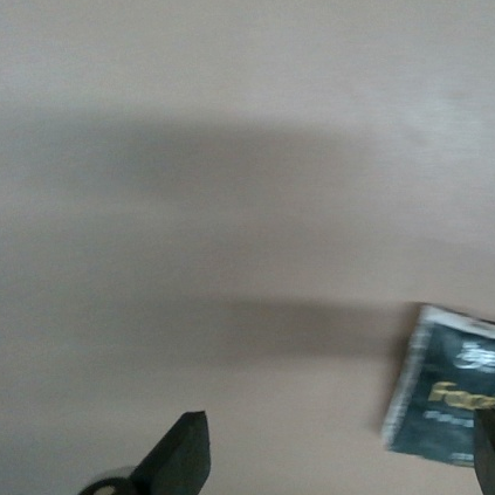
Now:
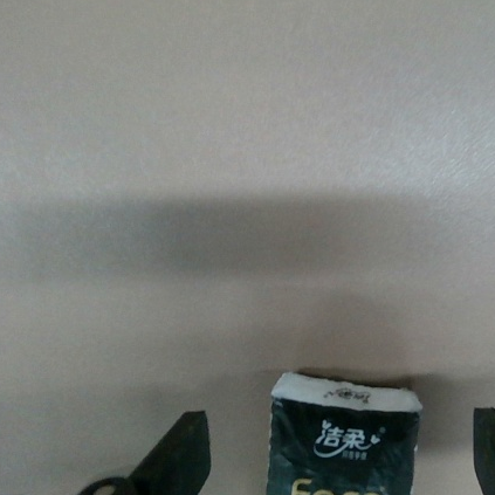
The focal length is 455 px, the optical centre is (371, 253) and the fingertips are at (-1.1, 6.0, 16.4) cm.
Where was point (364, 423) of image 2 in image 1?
[492, 347]
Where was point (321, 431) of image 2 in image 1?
[461, 349]
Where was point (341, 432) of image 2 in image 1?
[477, 352]
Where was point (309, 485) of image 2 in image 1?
[446, 386]
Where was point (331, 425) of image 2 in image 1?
[470, 346]
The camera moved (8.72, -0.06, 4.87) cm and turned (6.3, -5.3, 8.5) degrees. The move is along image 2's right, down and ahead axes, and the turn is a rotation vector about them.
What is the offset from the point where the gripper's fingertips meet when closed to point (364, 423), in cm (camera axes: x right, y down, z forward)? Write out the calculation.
Match in image 1: (492, 347)
Lens distortion: small
Without the rotation = (492, 347) rotated by (-6.3, 5.3, -8.5) degrees = (560, 381)
Disparity in x = 560 − 364 = 196 px
Pixels from centre = 560 − 371 = 189 px
Depth = (focal length × move right − pixels from centre × move ahead) / disparity = (455 × 8.72 − 189 × 4.87) / 196 = (3967.6 − 920.43) / 196 = 3047.17 / 196 = 15.5 cm
Right of the camera = (x − centre x) × depth / focal length = (364 − 371) × 15.5 / 455 = -0.2 cm
Down from the camera = (y − centre y) × depth / focal length = (423 − 253) × 15.5 / 455 = 5.8 cm
Offset = (right, down, depth) − fingertips = (-0.2, 5.8, 15.5) − (-1.1, 6.0, 16.4) = (0.9, -0.2, -0.9) cm
Between the fingers? yes
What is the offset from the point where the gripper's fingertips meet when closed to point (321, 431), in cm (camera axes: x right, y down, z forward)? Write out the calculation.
Match in image 1: (461, 349)
Lens distortion: small
Without the rotation = (461, 349) rotated by (-6.3, 5.3, -8.5) degrees = (527, 387)
Disparity in x = 527 − 321 = 206 px
Pixels from centre = 527 − 371 = 156 px
Depth = (focal length × move right − pixels from centre × move ahead) / disparity = (455 × 8.72 − 156 × 4.87) / 206 = (3967.6 − 759.72) / 206 = 3207.88 / 206 = 15.6 cm
Right of the camera = (x − centre x) × depth / focal length = (321 − 371) × 15.6 / 455 = -1.7 cm
Down from the camera = (y − centre y) × depth / focal length = (431 − 253) × 15.6 / 455 = 6.1 cm
Offset = (right, down, depth) − fingertips = (-1.7, 6.1, 15.6) − (-1.1, 6.0, 16.4) = (-0.6, 0.1, -0.8) cm
Between the fingers? yes
